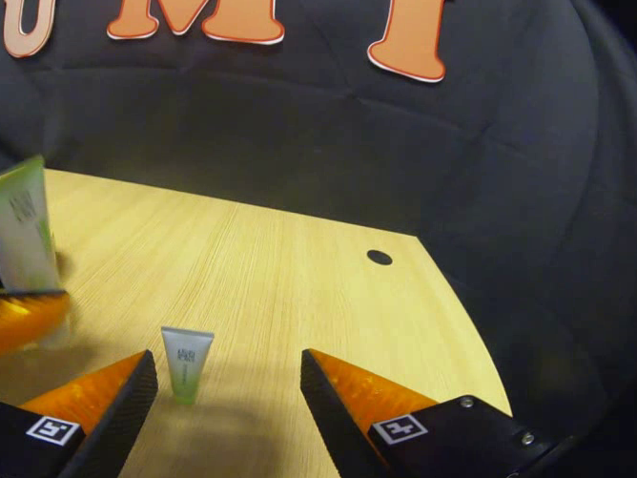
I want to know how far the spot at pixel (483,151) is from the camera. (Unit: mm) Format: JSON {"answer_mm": 562}
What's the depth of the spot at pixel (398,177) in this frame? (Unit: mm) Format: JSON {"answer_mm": 604}
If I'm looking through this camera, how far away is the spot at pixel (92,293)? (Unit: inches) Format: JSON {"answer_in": 11.9}
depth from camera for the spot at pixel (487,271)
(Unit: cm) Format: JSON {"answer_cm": 74.8}
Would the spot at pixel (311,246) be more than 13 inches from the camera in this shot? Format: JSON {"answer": true}
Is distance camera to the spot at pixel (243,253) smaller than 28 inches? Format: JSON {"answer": true}
